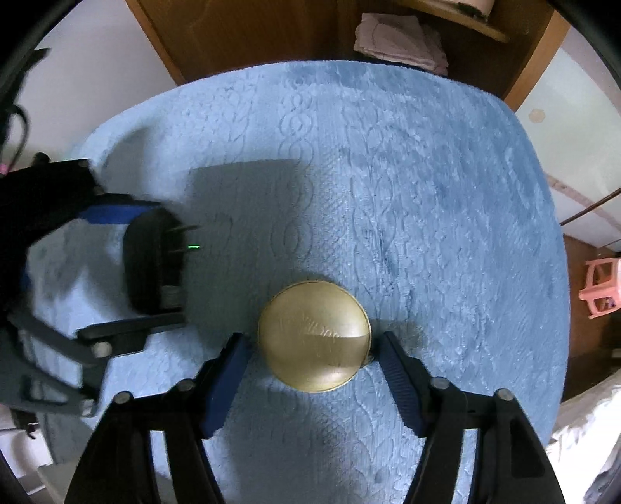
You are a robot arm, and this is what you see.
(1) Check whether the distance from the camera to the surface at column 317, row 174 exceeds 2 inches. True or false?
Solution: true
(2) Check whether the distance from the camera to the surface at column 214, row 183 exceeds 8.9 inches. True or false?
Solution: false
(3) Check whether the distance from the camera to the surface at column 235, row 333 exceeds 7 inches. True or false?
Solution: false
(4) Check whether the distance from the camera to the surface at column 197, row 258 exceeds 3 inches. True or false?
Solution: true
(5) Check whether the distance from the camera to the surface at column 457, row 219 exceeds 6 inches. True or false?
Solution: false
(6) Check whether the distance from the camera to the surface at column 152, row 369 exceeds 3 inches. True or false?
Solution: true
